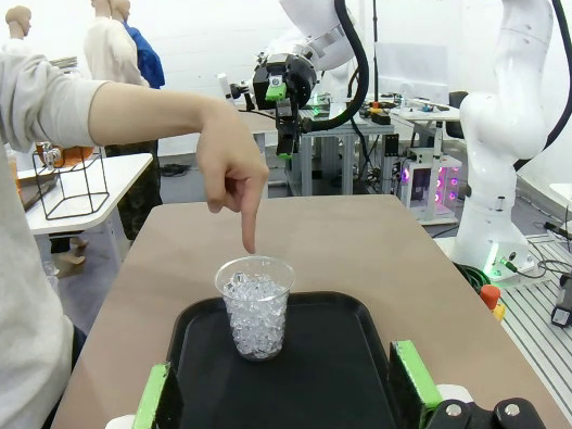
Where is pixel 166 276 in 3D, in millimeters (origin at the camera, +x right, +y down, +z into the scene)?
(-200, 101, 628)

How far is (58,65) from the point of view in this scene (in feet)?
2.47

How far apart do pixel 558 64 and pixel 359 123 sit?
1965 mm

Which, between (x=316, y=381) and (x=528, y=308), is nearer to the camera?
(x=316, y=381)

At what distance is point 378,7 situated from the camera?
12.194ft

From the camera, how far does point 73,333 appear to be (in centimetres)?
51.8

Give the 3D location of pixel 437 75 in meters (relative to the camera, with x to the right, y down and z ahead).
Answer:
(0.940, -0.880, 2.227)

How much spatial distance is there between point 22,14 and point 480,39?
4.18 metres

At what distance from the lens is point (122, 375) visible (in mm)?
424

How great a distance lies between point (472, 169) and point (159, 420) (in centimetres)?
82.1

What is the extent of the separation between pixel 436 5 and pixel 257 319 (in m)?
4.49

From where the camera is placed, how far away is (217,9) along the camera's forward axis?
369.7cm

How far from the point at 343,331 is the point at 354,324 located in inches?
0.85

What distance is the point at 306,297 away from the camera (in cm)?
56.1

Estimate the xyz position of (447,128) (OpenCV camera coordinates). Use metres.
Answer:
(1.414, -0.774, 3.206)

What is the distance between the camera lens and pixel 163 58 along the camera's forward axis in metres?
3.80

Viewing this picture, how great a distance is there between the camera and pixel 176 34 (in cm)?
372.5

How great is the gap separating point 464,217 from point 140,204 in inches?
74.21

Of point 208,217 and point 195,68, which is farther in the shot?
point 195,68

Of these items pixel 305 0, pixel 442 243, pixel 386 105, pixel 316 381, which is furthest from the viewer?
pixel 386 105

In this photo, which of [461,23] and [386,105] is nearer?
[386,105]

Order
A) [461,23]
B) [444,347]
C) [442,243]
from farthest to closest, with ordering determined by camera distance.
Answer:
[461,23] → [442,243] → [444,347]

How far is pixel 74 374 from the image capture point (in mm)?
418
